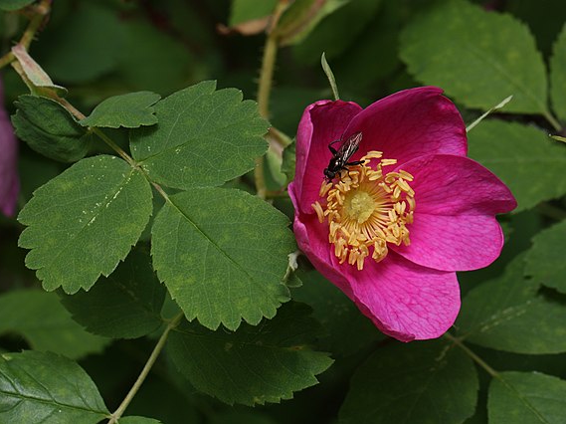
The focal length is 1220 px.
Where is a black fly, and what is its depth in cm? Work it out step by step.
Location: (342, 155)
Edge pixels: (325, 179), (360, 132)
Span in pixels = √((360 - 325)² + (179 - 132)²) = 59 px
True span ≈ 1.0 cm
Distance from the camera = focal length · true span / span in pixels = 1220 · 1.0 / 59 = 20.7 cm
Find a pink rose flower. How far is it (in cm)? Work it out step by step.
Location: (396, 208)
Edge pixels: (356, 105), (436, 335)
Span in pixels = √((436 - 356)² + (335 - 105)²) = 244 px
True span ≈ 4.3 cm
Distance from the camera = focal length · true span / span in pixels = 1220 · 4.3 / 244 = 21.5 cm
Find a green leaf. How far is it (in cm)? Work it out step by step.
Location: (252, 358)
Edge pixels: (176, 362), (325, 354)
Span in pixels = √((325 - 176)² + (362 - 354)²) = 149 px
True span ≈ 2.5 cm
Distance from the camera = focal length · true span / span in pixels = 1220 · 2.5 / 149 = 20.5 cm
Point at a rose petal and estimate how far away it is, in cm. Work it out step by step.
Location: (455, 213)
Edge pixels: (455, 156), (456, 270)
Span in pixels = √((456 - 455)² + (270 - 156)²) = 114 px
True span ≈ 2.0 cm
Distance from the camera = focal length · true span / span in pixels = 1220 · 2.0 / 114 = 21.4 cm
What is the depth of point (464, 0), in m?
0.266
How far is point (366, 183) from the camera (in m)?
0.224
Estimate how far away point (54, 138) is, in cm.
20.8
